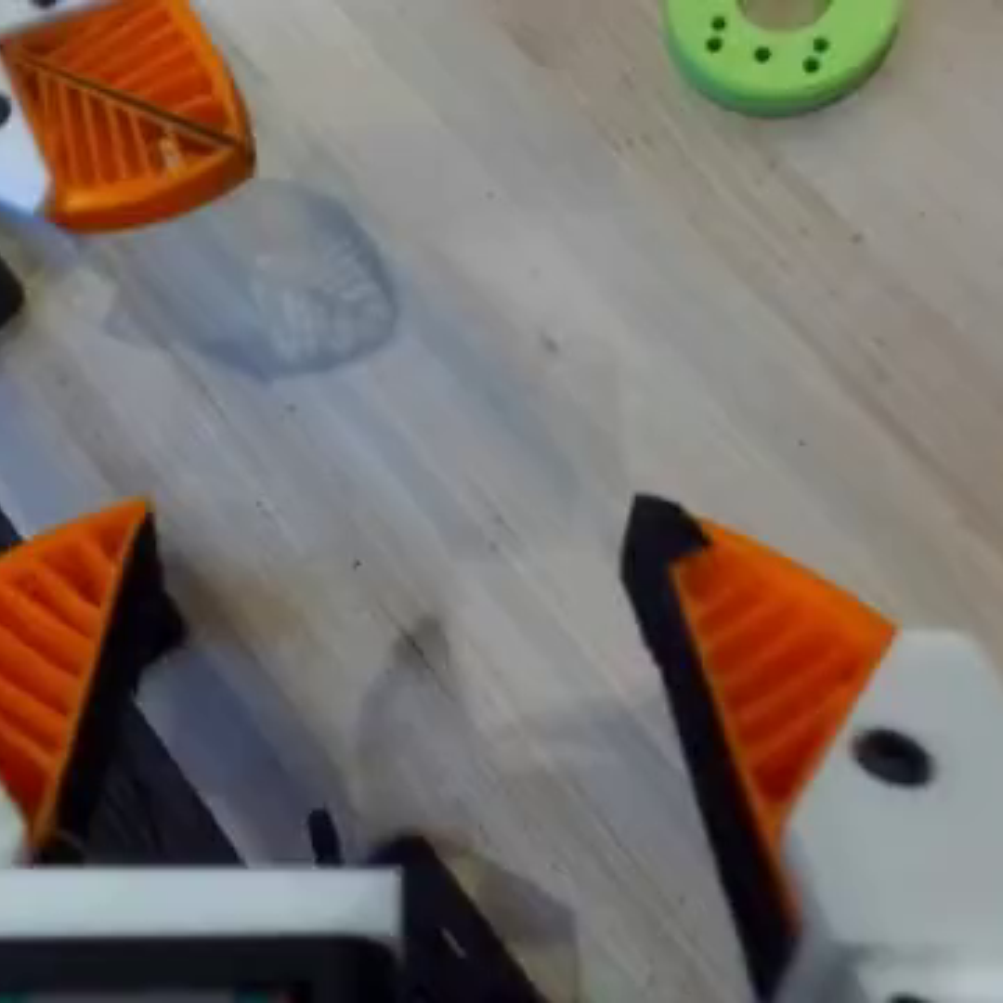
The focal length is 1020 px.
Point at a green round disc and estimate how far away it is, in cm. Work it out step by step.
Pixel: (767, 71)
Opposite edges: (675, 58), (884, 58)
Span in the image = 884 − 675 = 209 px
Physical span ≈ 7.9 cm
Depth = focal length × physical span ÷ span in the image = 1020 × 7.9 ÷ 209 = 38.6 cm
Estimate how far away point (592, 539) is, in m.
0.416
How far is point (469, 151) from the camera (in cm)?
44.4
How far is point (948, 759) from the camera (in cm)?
12.3
